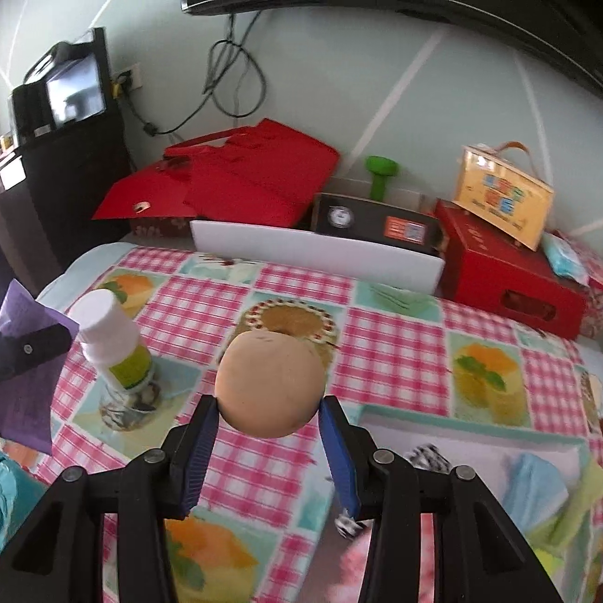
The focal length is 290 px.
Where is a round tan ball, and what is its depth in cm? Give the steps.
Pixel: (269, 388)
Edge pixels: (217, 372), (320, 398)
Size in the image = √((320 - 217)² + (398 - 372)²) = 106 px
Real size ≈ 4.5 cm
Depth = focal length · real size / size in the image = 290 · 4.5 / 106 = 12.3 cm
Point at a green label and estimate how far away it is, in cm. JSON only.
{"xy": [130, 371], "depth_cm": 24.3}
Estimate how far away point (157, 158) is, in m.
0.690
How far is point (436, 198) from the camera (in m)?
0.523
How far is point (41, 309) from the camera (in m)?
0.141
